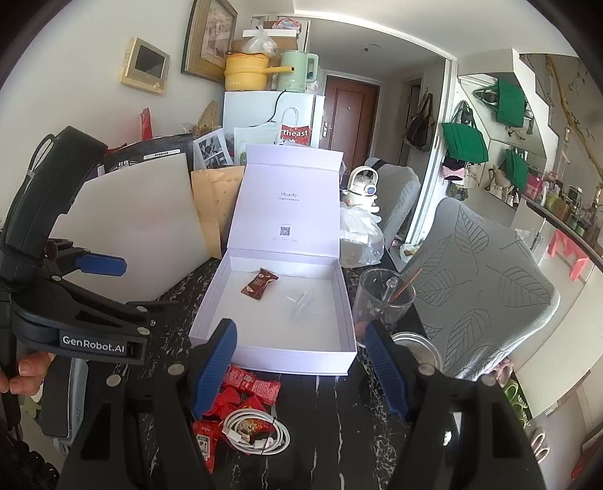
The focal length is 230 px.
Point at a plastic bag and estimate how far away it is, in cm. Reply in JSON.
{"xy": [361, 237], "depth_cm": 47.4}
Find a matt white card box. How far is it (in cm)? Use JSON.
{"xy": [285, 222], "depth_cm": 47.2}
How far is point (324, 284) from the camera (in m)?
0.47
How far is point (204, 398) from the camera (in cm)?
6.9
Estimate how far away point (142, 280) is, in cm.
35.0
